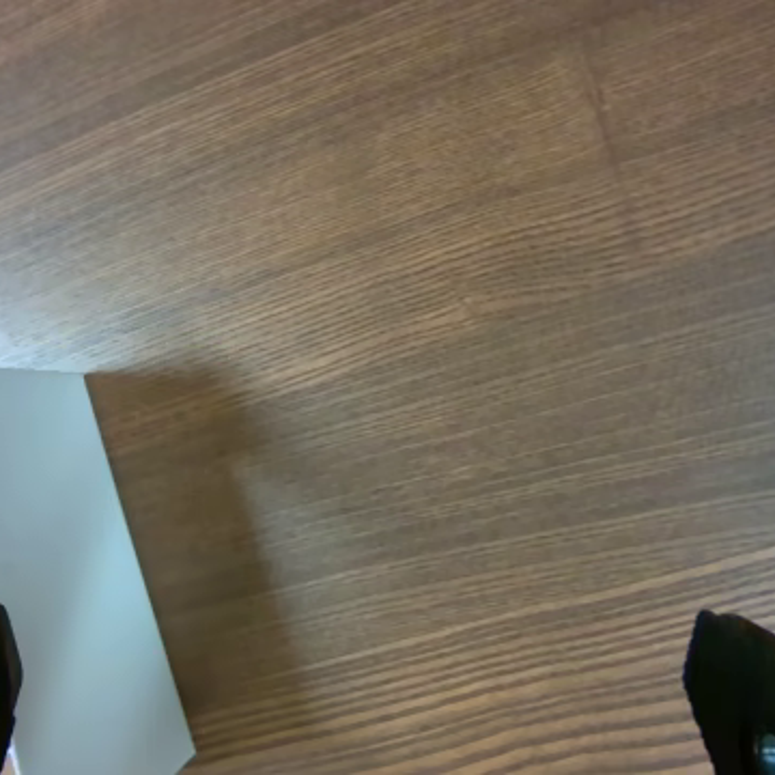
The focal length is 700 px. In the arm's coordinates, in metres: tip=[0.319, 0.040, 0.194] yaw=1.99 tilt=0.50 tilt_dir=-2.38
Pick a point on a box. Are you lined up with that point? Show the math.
Box: pixel (39, 528)
Where the gripper would land: (460, 487)
Error right in the image ≈ -0.159 m
Error up in the image ≈ -0.015 m
Image right, in the arm's axes = (cos(yaw), sin(yaw)) = (cos(1.99), sin(1.99)) = (-0.407, 0.913)
Image up, in the arm's axes = (-sin(yaw), cos(yaw)) = (-0.913, -0.407)
Move = error right * image right + error up * image up = -0.159 * (-0.407, 0.913) + (-0.015) * (-0.913, -0.407) = (0.078, -0.139) m
Target = tip + move = (0.319, 0.040) + (0.078, -0.139) = (0.397, -0.099) m
Distance to move = sqrt(0.078^2 + (-0.139)^2) = 0.159 m
Lined up (within 0.02 m)? 0.159 >= 0.02, so no
